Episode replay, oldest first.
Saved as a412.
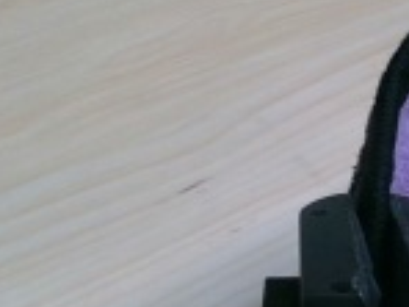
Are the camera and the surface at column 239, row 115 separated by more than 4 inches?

yes

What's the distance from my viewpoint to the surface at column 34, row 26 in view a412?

12.1 inches

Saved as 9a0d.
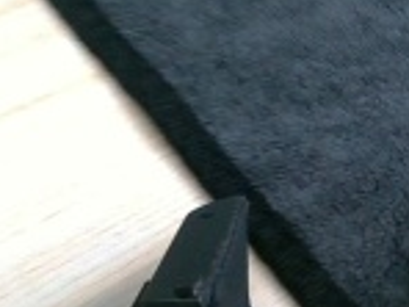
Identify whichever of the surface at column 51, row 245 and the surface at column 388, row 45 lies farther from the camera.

the surface at column 388, row 45

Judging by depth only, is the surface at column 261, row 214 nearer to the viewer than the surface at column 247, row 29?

yes

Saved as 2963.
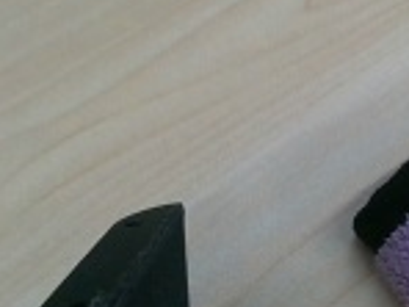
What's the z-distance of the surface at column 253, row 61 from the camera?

5.9 inches

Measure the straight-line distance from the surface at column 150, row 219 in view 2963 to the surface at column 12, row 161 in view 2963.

2.5 inches

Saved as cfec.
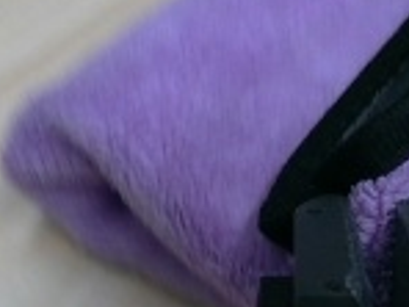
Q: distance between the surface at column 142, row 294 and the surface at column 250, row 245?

1.7 inches

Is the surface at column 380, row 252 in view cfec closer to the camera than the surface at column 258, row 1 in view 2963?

yes

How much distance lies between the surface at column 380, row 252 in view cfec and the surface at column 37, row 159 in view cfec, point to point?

3.3 inches

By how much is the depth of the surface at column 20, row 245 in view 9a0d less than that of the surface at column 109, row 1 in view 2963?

1.4 inches

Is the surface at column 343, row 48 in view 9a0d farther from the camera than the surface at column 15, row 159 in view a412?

no

